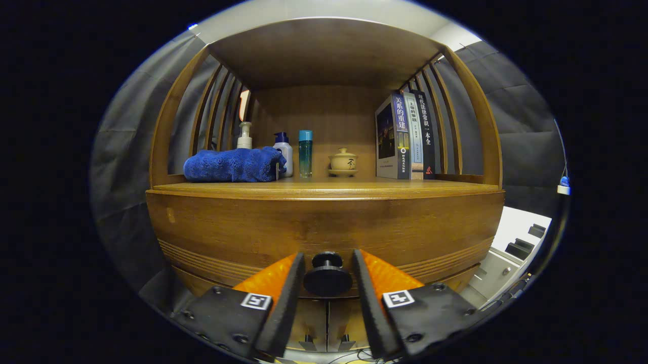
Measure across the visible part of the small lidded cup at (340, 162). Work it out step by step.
Physical size ≈ 7.7 cm
Opposite edges: (329, 162), (355, 162)
Size in the image = 355 − 329 = 26 px
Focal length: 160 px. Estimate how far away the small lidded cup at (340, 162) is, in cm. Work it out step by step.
Depth = focal length × physical size ÷ size in the image = 160 × 7.7 ÷ 26 = 47.4 cm
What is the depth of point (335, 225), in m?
0.147
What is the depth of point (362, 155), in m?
0.526
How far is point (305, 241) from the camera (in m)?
0.147
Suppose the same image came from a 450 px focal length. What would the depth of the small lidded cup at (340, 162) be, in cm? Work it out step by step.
Depth = focal length × physical size ÷ size in the image = 450 × 7.7 ÷ 26 = 133.3 cm
